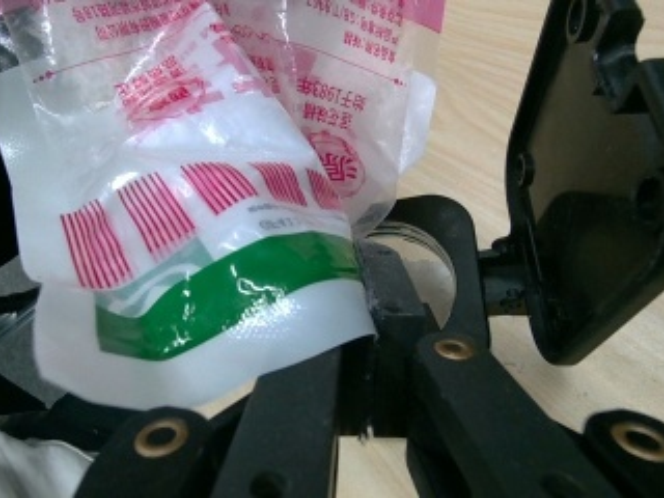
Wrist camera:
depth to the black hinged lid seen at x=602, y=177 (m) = 0.091
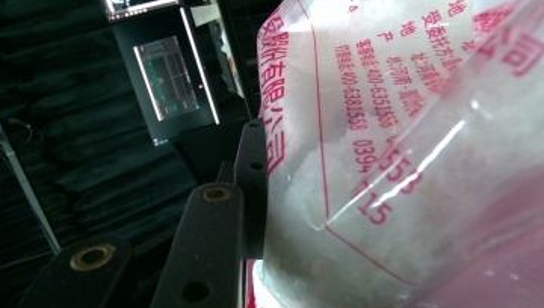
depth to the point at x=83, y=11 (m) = 2.001
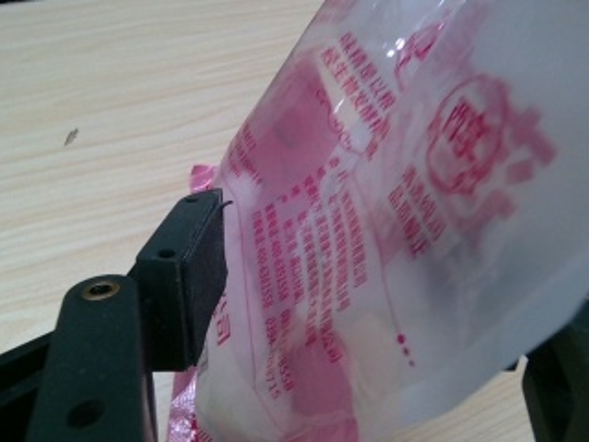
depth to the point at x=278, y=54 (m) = 0.314
